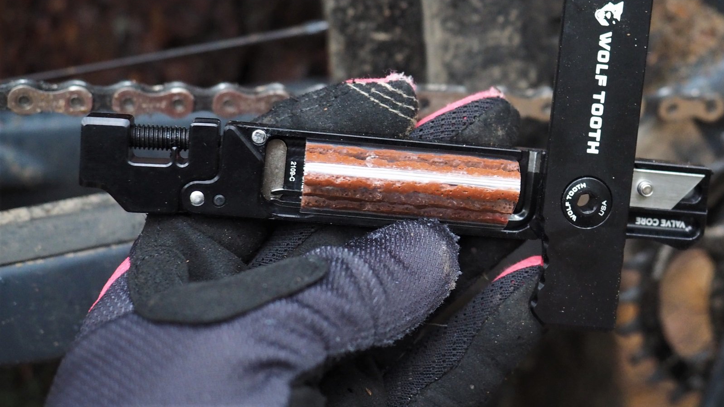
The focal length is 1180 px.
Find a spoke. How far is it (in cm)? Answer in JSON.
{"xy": [183, 51], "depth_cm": 30.7}
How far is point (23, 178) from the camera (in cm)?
30.3
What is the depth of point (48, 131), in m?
0.30
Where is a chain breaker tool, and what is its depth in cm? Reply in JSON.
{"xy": [467, 178], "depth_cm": 23.4}
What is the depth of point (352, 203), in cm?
23.3
